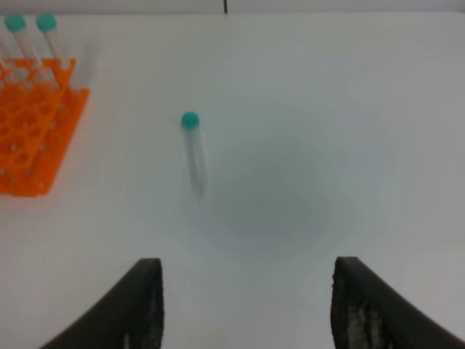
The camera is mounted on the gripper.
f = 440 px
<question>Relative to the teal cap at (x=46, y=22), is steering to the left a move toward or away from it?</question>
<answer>toward</answer>
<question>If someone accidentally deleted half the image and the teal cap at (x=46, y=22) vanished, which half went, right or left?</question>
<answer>left</answer>
